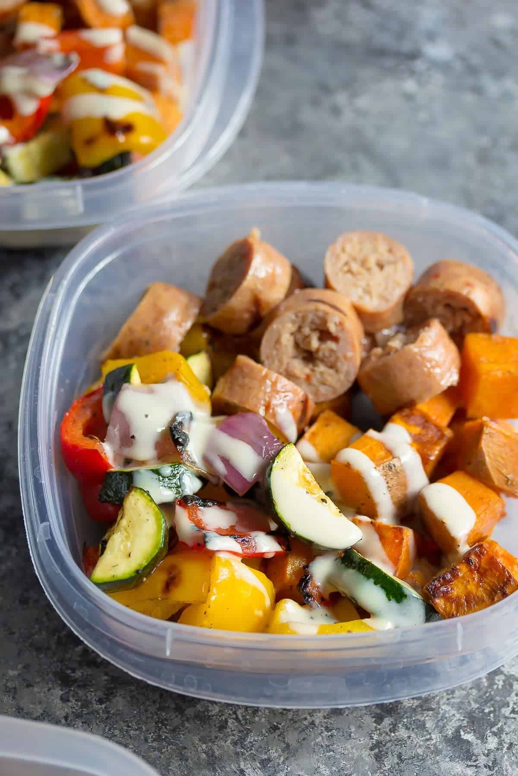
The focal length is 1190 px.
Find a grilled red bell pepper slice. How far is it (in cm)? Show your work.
Position in the image: (85, 438)
Edges: (85, 394), (85, 481)
Span in the image = 481 − 394 = 87 px
Real span ≈ 2.3 cm
Depth = focal length × real span / span in the image = 1190 × 2.3 / 87 = 31.5 cm
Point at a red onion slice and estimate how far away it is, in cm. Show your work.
Position in the image: (241, 450)
Edges: (230, 486), (253, 412)
Span in the image = √((253 − 230)² + (486 − 412)²) = 77 px
Real span ≈ 2.1 cm
Depth = focal length × real span / span in the image = 1190 × 2.1 / 77 = 32.5 cm
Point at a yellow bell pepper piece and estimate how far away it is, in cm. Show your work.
Position in the image: (162, 370)
Edges: (105, 361), (210, 392)
Span in the image = √((210 − 105)² + (392 − 361)²) = 109 px
Real span ≈ 3.0 cm
Depth = focal length × real span / span in the image = 1190 × 3.0 / 109 = 32.8 cm
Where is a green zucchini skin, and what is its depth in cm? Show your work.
Position in the image: (154, 480)
Edges: (102, 486), (202, 480)
Span in the image = √((202 − 102)² + (486 − 480)²) = 100 px
Real span ≈ 2.6 cm
Depth = focal length × real span / span in the image = 1190 × 2.6 / 100 = 30.9 cm
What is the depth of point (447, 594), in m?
0.296
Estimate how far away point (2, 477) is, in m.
0.344
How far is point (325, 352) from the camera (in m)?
0.338
